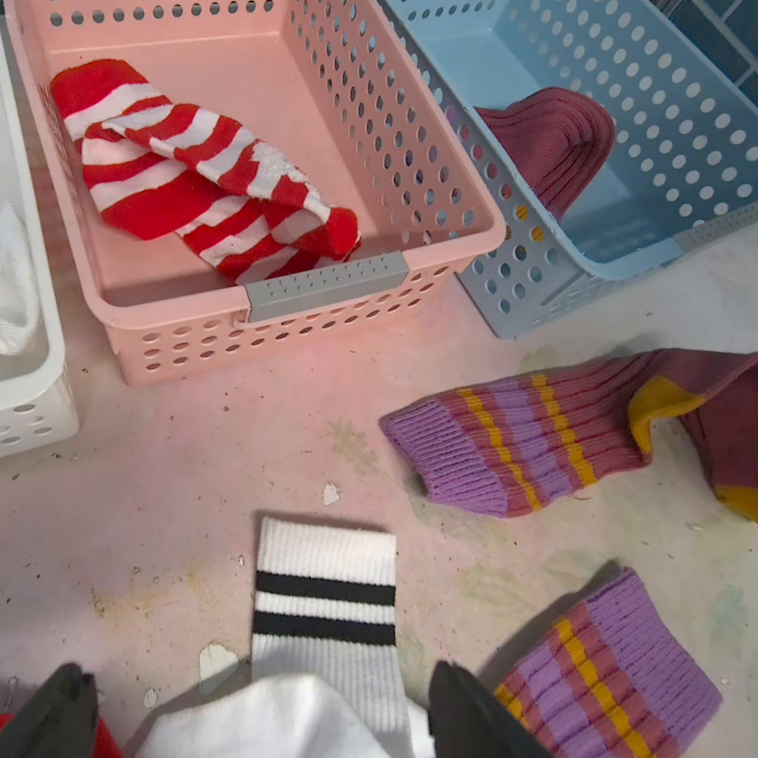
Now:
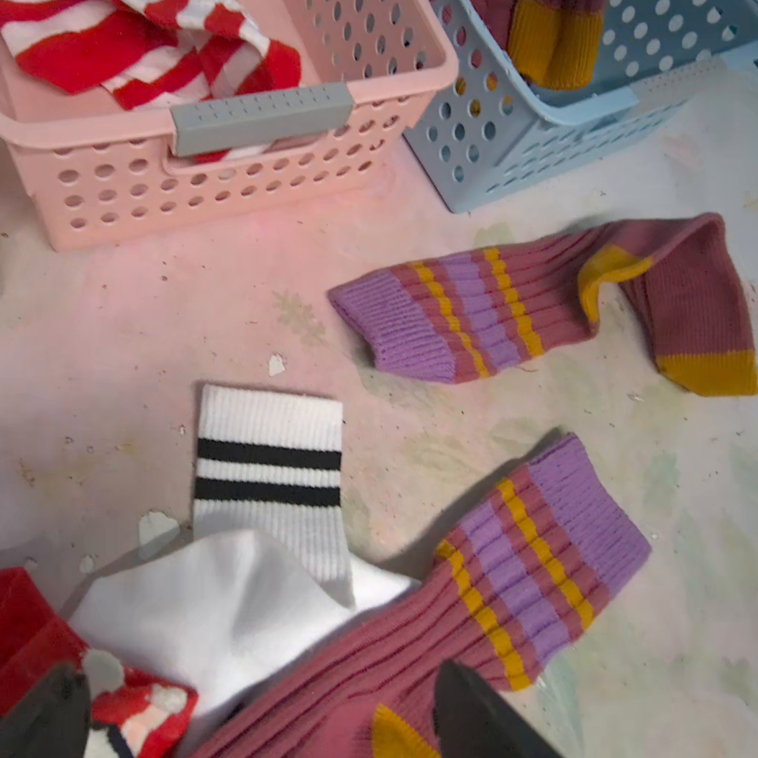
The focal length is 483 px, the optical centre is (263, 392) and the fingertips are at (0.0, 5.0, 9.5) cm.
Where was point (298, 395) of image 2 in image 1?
[353, 528]
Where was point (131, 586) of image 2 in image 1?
[194, 727]
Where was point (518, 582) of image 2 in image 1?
[580, 732]
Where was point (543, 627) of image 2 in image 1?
out of view
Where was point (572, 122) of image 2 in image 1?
[617, 277]
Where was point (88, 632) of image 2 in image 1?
out of view
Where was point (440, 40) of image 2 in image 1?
[488, 205]
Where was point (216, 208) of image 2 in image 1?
[275, 345]
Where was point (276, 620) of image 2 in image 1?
out of view
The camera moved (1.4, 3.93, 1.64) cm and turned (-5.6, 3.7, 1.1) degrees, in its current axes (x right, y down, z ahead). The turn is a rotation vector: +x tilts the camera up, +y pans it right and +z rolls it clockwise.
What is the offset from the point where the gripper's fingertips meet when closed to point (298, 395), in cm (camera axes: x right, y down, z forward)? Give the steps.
Same point in image 1: (353, 528)
Lens distortion: small, but non-square pixels can throw off triangulation
Depth ≈ 24.3 cm
Right of the camera = (x - centre x) * depth / focal length = (298 - 263) * 24.3 / 483 = 1.8 cm
Down from the camera = (y - centre y) * depth / focal length = (395 - 392) * 24.3 / 483 = 0.2 cm
Offset = (right, down, depth) - fingertips = (1.8, 0.2, 24.3) - (0.0, 5.0, 9.5) = (1.8, -4.8, 14.8) cm
Between the fingers? no
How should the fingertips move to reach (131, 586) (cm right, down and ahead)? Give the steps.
Same point in image 1: (194, 727)
Lens distortion: small, but non-square pixels can throw off triangulation
Depth ≈ 20.5 cm
Right of the camera ≈ -5.6 cm
Down from the camera ≈ 7.6 cm
Offset = (right, down, depth) - fingertips = (-5.6, 7.6, 20.5) - (0.0, 5.0, 9.5) = (-5.6, 2.6, 11.0) cm
Between the fingers? no
